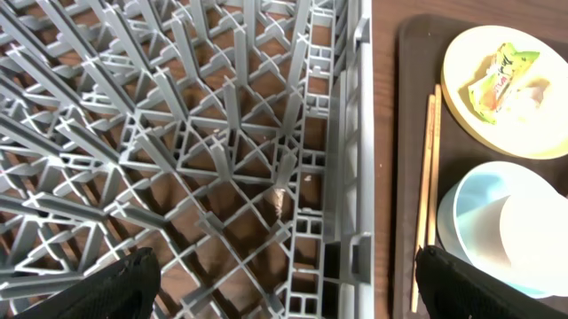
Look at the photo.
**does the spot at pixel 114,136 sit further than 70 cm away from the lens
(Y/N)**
N

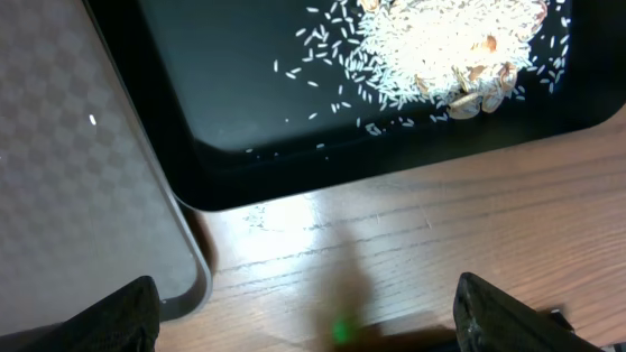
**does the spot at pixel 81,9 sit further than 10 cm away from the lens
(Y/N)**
Y

